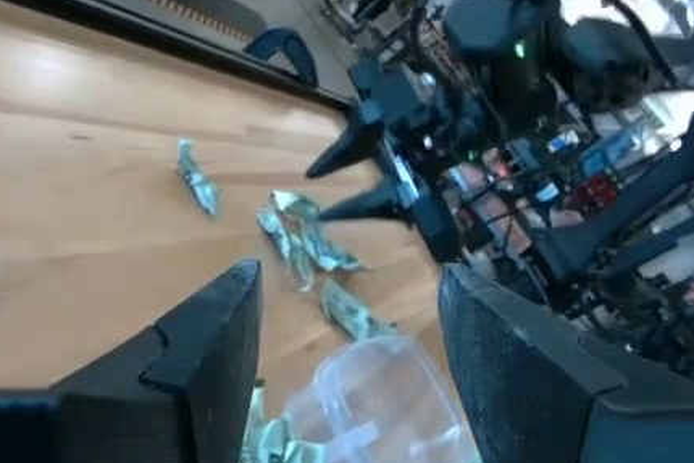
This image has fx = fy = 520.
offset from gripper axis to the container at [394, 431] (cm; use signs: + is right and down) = (5, 22)
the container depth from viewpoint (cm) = 36
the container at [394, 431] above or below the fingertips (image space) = below
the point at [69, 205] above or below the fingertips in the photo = above
